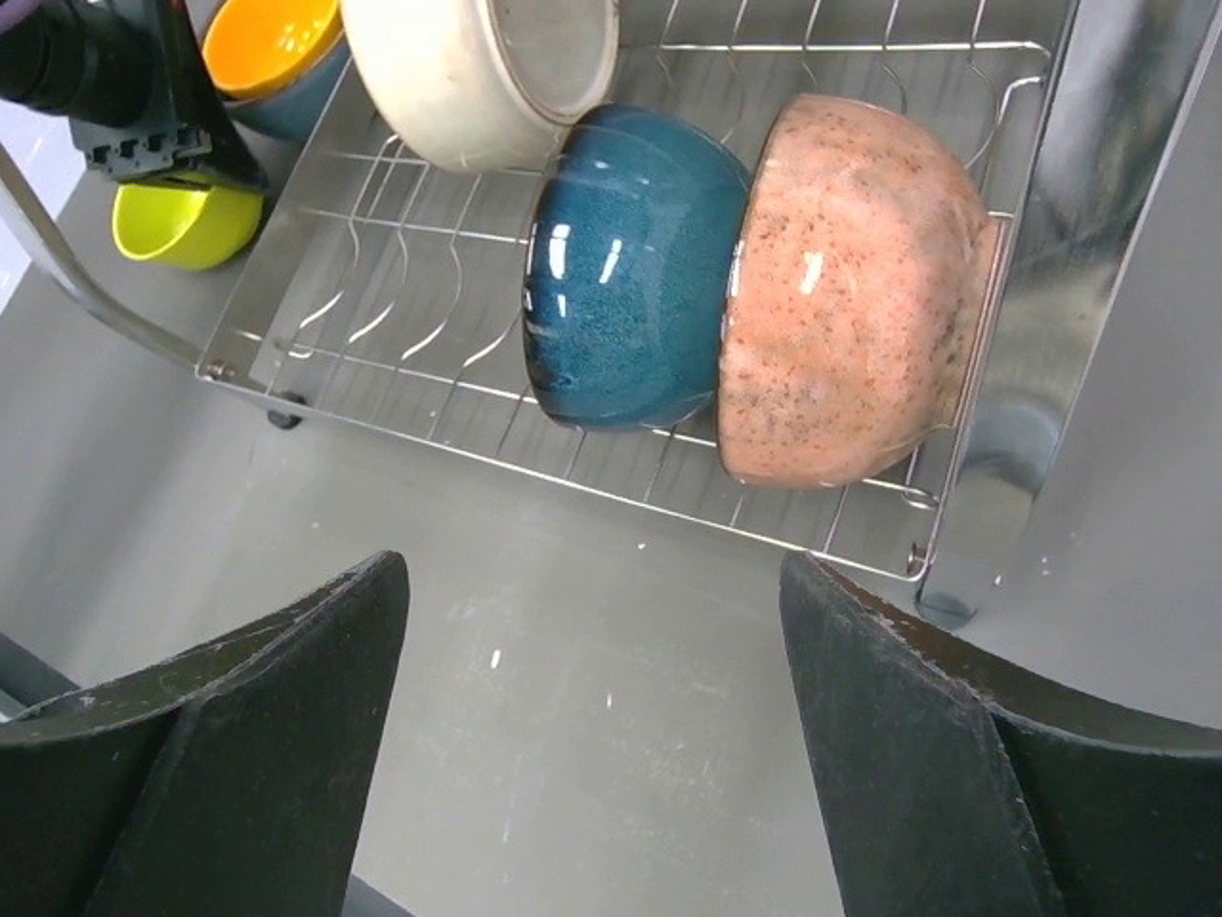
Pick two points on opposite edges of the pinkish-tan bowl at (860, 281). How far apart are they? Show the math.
Physical size ≈ 11.0 cm
Edge pixels: (814, 486), (896, 115)
Size in the image = √((896 - 814)² + (486 - 115)²) = 380 px
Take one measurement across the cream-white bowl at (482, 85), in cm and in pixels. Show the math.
Physical size ≈ 11.7 cm
Edge pixels: (365, 85), (608, 85)
Size in the image = 608 - 365 = 243 px
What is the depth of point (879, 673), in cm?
9.6
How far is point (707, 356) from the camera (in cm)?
25.1
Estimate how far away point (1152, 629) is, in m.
0.277
